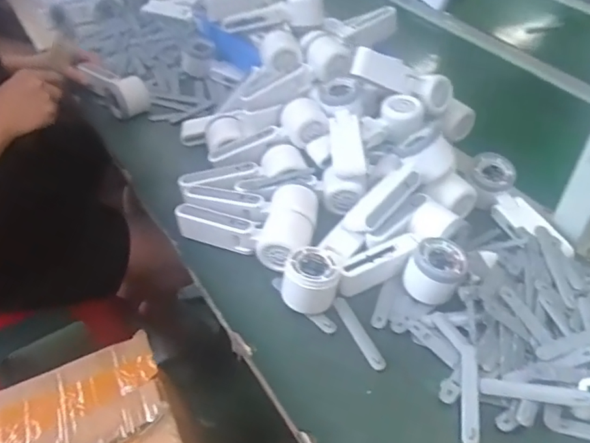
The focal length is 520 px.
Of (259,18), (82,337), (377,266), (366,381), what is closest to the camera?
(366,381)

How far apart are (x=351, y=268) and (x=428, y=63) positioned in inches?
48.29

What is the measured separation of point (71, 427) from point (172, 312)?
484mm

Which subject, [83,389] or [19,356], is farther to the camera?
[19,356]

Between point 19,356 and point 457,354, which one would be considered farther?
point 19,356

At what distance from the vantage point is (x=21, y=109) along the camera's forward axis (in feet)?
2.176

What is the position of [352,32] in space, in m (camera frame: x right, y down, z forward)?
(0.089, -0.291, 0.801)

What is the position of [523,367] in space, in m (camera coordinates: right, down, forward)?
(0.218, 0.139, 0.495)

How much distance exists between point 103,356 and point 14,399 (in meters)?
0.125

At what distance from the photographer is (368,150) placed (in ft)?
2.222

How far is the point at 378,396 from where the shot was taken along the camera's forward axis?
1.630 ft

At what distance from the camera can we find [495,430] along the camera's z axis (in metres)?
0.466

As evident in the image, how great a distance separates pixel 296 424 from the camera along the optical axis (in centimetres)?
47.2

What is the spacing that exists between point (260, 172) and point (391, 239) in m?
0.196

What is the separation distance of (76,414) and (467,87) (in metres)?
1.384

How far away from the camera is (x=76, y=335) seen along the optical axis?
3.036 feet

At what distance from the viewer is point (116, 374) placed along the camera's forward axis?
72.4 centimetres

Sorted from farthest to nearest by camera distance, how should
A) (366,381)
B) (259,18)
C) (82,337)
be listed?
(82,337)
(259,18)
(366,381)

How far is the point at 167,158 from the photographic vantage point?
0.833m

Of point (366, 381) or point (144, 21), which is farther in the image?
point (144, 21)

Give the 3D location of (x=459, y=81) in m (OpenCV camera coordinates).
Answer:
(0.510, -0.433, 1.608)

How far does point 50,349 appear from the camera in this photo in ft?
2.987

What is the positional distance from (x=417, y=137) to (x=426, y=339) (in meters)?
0.243
